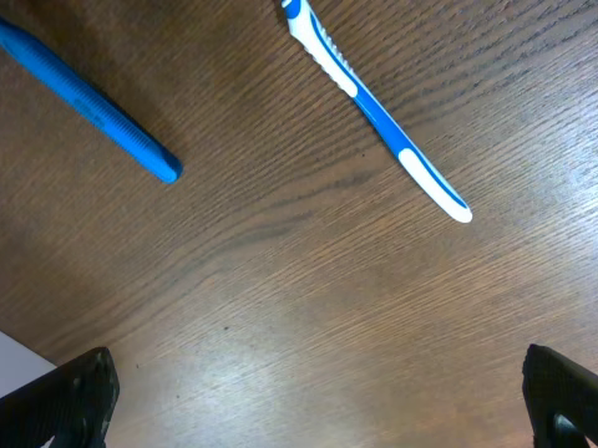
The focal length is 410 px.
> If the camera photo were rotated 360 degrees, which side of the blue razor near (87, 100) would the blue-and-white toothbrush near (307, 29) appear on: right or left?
right
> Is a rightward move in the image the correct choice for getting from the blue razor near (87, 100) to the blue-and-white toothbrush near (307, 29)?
yes
